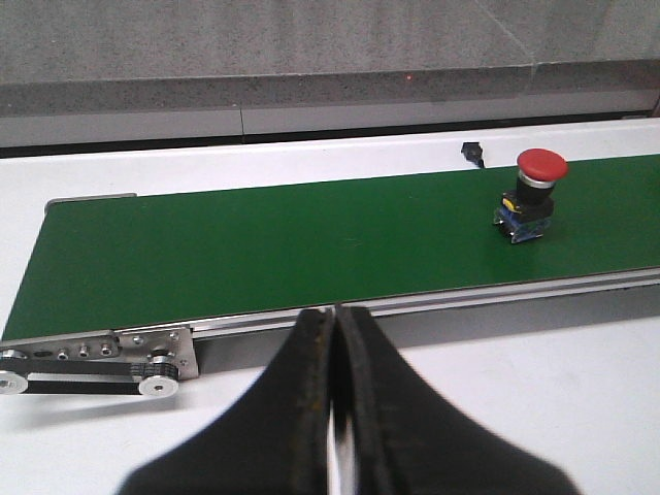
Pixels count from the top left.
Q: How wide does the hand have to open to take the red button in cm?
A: Around 3.6 cm.
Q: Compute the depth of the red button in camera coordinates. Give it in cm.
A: Around 39.3 cm.
